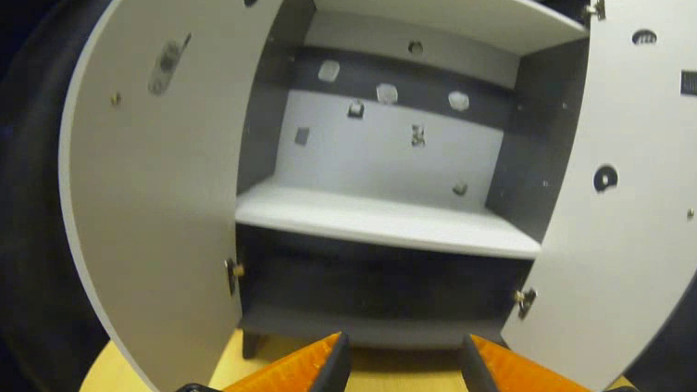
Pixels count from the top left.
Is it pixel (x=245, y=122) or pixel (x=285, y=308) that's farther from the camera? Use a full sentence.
Comparing pixel (x=285, y=308) and pixel (x=245, y=122), the more distant object is pixel (x=285, y=308).
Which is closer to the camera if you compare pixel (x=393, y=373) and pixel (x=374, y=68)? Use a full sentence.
In the comparison between pixel (x=393, y=373) and pixel (x=374, y=68), the closer to the camera is pixel (x=393, y=373).
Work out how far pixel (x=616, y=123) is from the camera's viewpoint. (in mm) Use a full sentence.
Pixel (x=616, y=123) appears at a camera distance of 253 mm.
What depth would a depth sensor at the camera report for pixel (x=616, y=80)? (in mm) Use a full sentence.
Measured from the camera, pixel (x=616, y=80) is 248 mm away.
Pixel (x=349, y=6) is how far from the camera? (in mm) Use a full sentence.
The distance from the camera to pixel (x=349, y=6) comes out to 503 mm.
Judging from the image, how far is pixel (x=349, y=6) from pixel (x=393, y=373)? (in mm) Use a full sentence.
Taking depth into account, pixel (x=349, y=6) and pixel (x=393, y=373) are 810 mm apart.
